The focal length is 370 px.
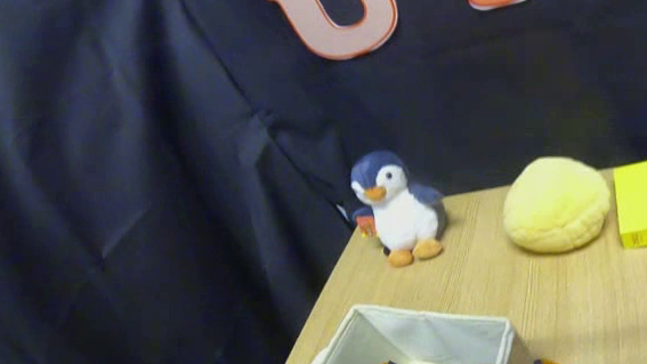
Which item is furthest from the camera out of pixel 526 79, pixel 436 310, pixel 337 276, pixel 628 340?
pixel 337 276

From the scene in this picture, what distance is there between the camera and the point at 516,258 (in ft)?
1.686

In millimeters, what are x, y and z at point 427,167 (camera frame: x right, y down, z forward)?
(246, -42, 871)

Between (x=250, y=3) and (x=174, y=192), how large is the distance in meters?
0.556

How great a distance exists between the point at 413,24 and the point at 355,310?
0.597 meters

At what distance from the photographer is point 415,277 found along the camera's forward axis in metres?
0.620

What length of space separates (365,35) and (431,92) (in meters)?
0.202

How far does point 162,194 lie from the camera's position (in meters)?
0.888

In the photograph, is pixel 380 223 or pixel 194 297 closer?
pixel 380 223

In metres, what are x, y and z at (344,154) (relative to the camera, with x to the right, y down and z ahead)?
(0.054, -0.086, 1.032)

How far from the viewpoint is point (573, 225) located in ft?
1.375

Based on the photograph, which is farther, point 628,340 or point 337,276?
point 337,276

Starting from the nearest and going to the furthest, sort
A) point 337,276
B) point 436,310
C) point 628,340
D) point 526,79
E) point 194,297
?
1. point 628,340
2. point 436,310
3. point 526,79
4. point 337,276
5. point 194,297

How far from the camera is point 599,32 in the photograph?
1.505 feet

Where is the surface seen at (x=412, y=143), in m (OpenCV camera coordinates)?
(0.204, -0.105, 0.855)

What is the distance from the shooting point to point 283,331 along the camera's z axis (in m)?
1.045

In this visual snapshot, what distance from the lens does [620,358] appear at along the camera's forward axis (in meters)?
0.274

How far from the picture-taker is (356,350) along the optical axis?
1.268ft

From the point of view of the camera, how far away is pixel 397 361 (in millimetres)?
416

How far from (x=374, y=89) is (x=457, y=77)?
0.201 meters

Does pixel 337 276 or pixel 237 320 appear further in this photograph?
pixel 237 320

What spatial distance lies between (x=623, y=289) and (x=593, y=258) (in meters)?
0.079

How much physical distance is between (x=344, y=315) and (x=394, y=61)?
58.3 cm
